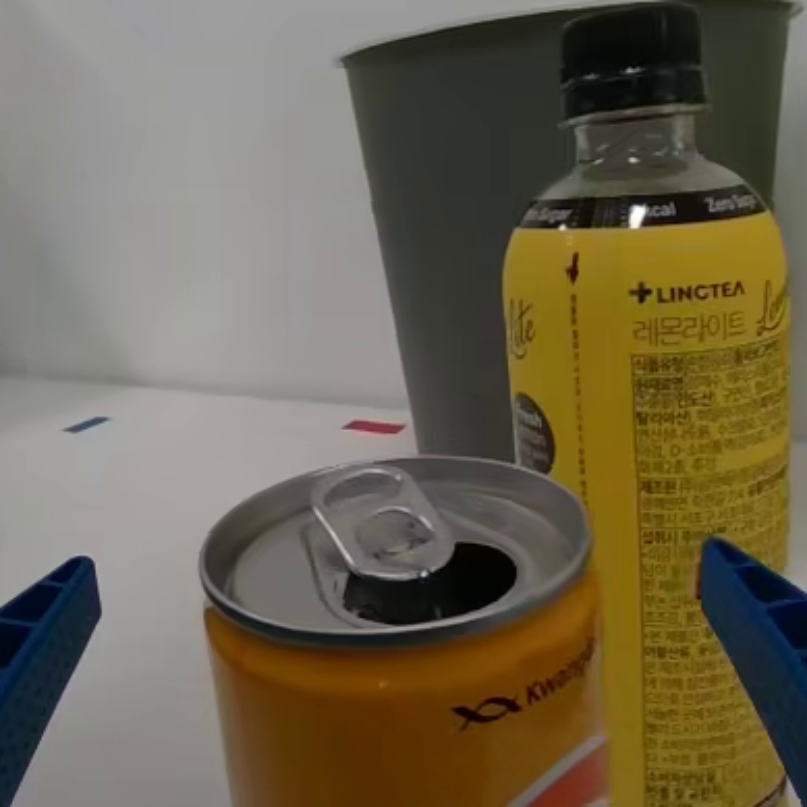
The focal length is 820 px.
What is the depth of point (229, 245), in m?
0.669
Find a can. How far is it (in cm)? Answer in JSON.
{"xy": [411, 752], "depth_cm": 8.6}
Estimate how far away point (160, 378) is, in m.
0.751
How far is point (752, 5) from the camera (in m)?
0.291
